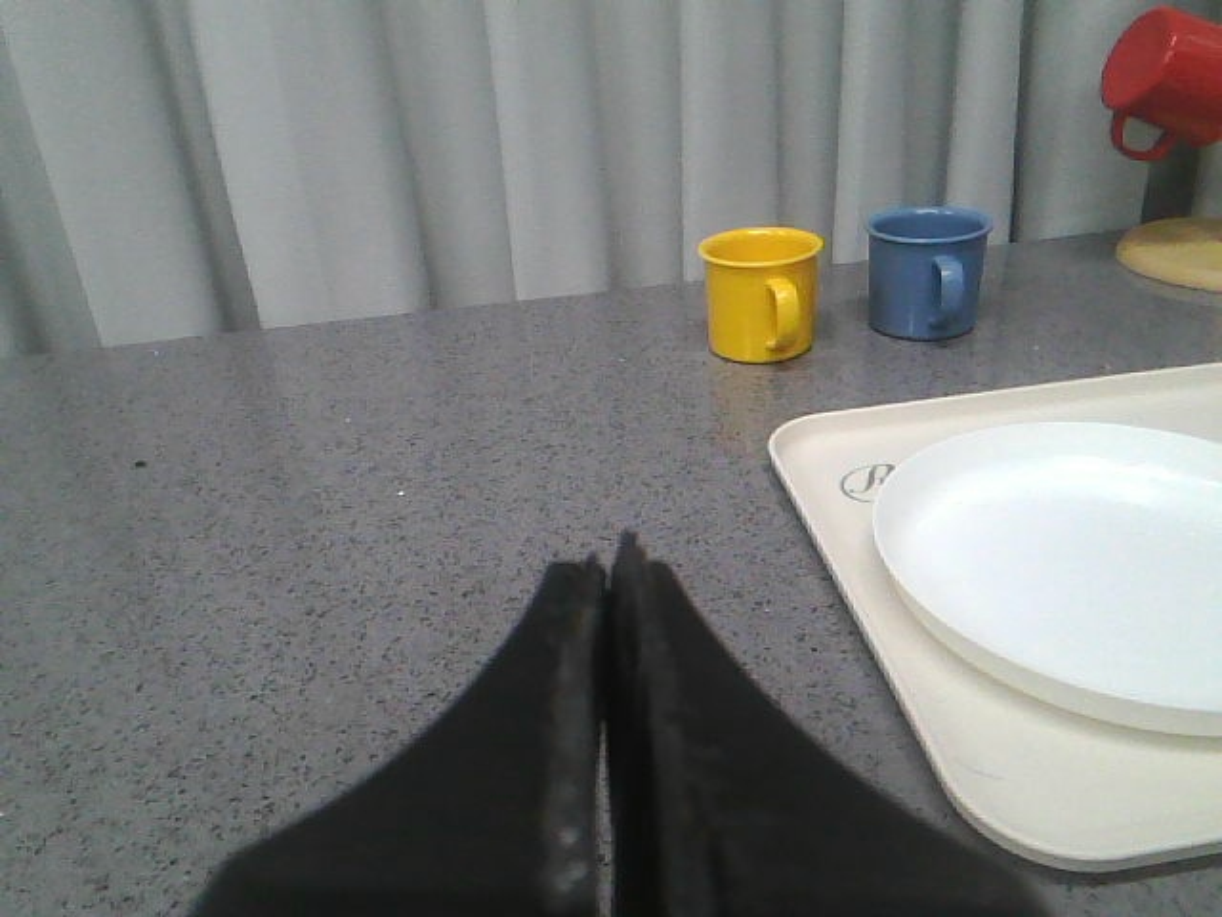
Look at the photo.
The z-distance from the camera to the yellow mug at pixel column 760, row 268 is 0.548 metres.
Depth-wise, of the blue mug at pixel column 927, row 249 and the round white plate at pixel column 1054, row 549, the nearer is the round white plate.
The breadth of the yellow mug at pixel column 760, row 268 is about 0.066 metres.
